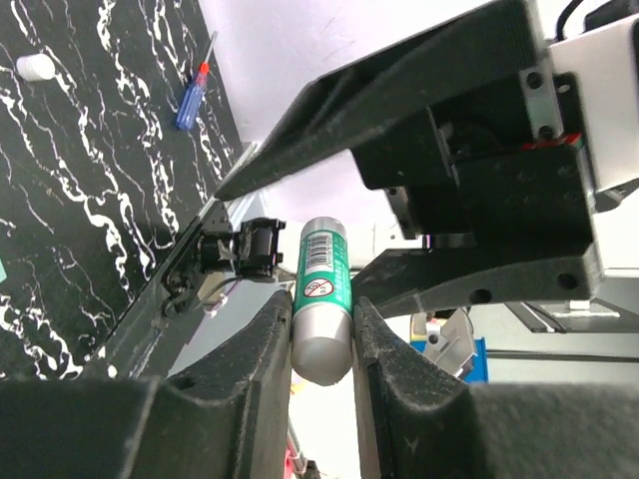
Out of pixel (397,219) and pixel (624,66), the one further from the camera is pixel (397,219).
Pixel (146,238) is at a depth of fifty-four centimetres.
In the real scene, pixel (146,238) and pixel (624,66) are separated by fifty-two centimetres, point to point.
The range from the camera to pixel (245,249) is sixty centimetres.
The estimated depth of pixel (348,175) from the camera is eighty-seven centimetres.
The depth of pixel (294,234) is sixty centimetres.
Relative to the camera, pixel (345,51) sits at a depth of seventy-one centimetres.
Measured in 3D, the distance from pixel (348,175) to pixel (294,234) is thirty-two centimetres.
